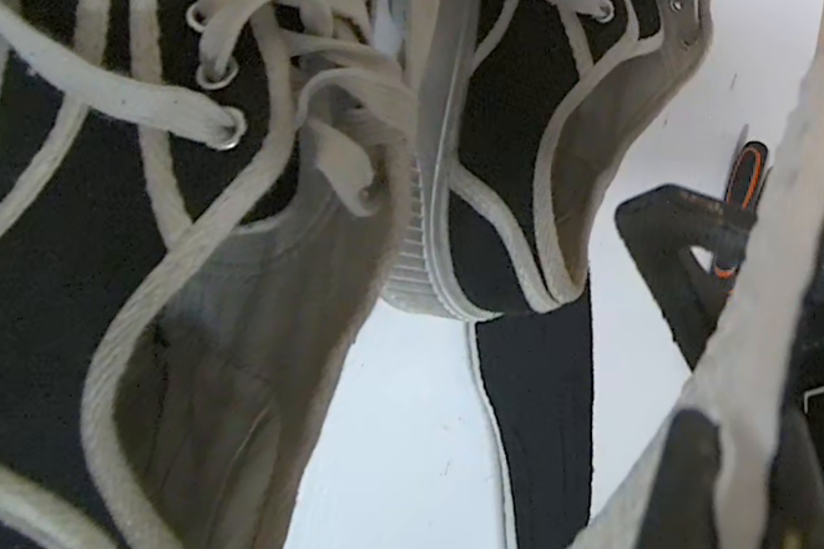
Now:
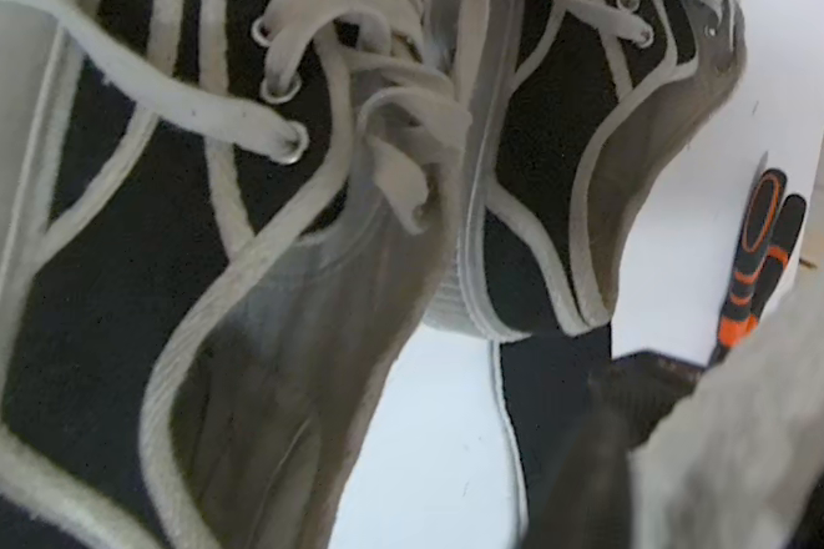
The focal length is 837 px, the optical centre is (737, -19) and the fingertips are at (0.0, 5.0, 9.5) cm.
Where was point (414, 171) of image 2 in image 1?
[358, 153]
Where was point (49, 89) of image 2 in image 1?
out of view
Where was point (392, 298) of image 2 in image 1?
[347, 282]
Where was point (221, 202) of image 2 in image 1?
[157, 191]
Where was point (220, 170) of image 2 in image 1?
[155, 158]
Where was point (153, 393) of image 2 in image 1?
[93, 385]
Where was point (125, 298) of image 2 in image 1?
[60, 292]
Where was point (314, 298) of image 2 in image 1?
[271, 285]
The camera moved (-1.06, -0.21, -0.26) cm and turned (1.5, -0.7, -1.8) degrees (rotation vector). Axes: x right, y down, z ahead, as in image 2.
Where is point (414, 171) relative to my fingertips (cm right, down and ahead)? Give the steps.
Match in image 1: (358, 153)
Lens distortion: small
With the camera's turn undone = (358, 153) rotated by (-1.5, 0.7, 1.8) degrees = (363, 163)
Disparity in x = 363 - 414 = -51 px
Pixels from centre = 363 - 737 = -374 px
Depth = (focal length * move right - pixels from centre * move ahead) / disparity = (837 * (-1.06) - (-374) * (-0.26)) / (-51) = (-887.22 - 97.24) / (-51) = -984.46 / (-51) = 19.3 cm
Right of the camera ≈ -7.5 cm
Down from the camera ≈ 4.1 cm
From the fingertips = (right, down, depth) - fingertips = (-7.5, 4.1, 19.3) - (0.0, 5.0, 9.5) = (-7.5, -0.9, 9.8) cm
Between the fingers? no
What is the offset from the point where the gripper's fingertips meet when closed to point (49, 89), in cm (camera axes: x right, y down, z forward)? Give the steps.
Match in image 1: out of view, so can't triangulate
Depth by eye ≈ 17.2 cm
Right of the camera = (x - centre x) * depth / focal length = (49 - 737) * 17.2 / 837 = -14.1 cm
Down from the camera = (y - centre y) * depth / focal length = (89 - (-19)) * 17.2 / 837 = 2.2 cm
From the fingertips = (right, down, depth) - fingertips = (-14.1, 2.2, 17.2) - (0.0, 5.0, 9.5) = (-14.1, -2.8, 7.7) cm
Between the fingers? no
